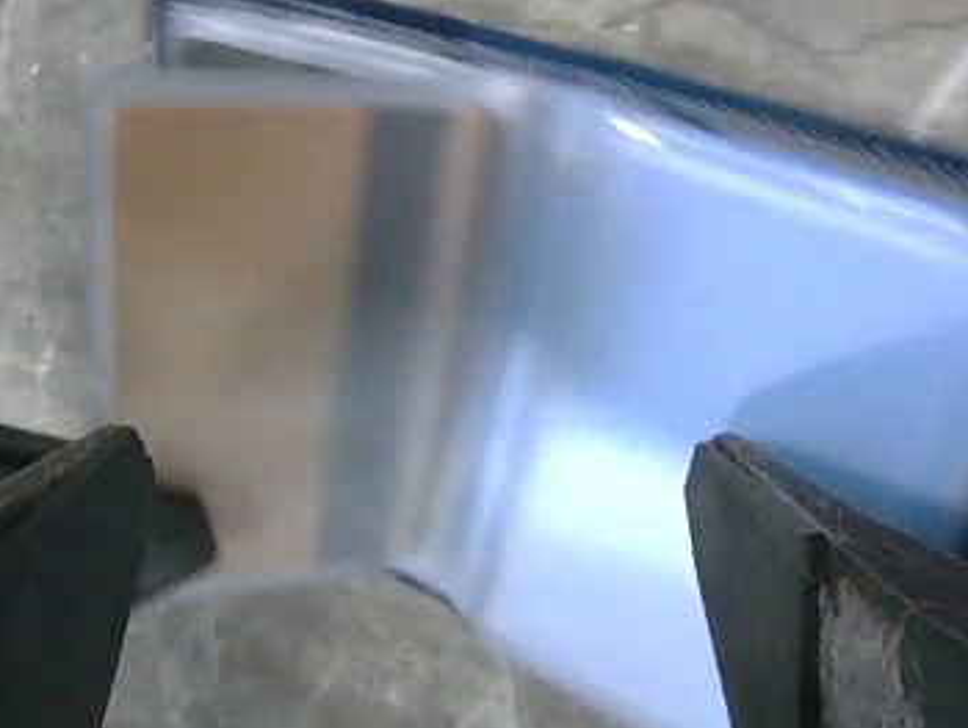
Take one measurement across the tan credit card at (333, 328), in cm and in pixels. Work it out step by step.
Real size ≈ 5.9 cm
Opposite edges: (99, 310), (465, 339)
Size in the image = sqrt((465 - 99)^2 + (339 - 310)^2) = 367 px
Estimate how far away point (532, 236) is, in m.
0.17
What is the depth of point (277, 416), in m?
0.17
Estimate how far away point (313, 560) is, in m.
0.19
